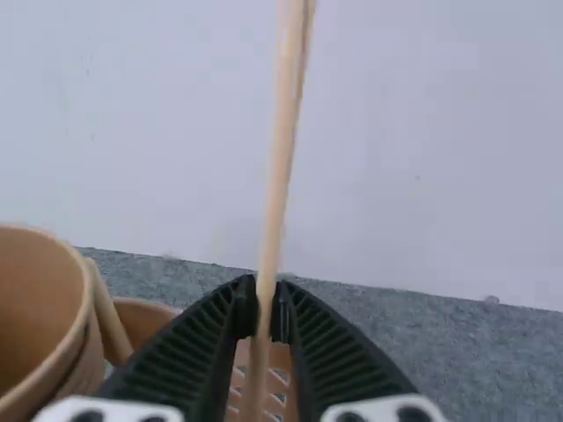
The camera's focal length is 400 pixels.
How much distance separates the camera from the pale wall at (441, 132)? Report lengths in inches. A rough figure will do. About 11in.
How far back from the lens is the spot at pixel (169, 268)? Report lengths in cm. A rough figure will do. I'd say 39cm.
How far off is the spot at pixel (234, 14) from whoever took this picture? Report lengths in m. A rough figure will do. The camera is 0.26m from the spot at pixel (234, 14).
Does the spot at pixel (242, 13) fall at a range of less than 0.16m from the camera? Nope.
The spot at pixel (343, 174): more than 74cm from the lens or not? Nope.
